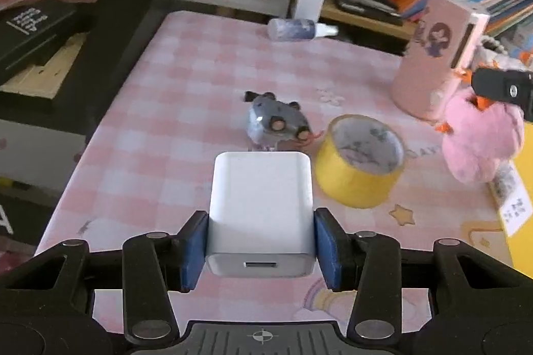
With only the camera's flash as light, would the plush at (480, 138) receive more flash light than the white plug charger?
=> No.
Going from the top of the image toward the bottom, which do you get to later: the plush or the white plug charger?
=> The white plug charger.
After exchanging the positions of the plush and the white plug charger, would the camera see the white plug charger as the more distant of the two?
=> Yes.
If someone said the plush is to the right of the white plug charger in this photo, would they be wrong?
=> No.
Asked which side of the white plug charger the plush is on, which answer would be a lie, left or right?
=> Left.
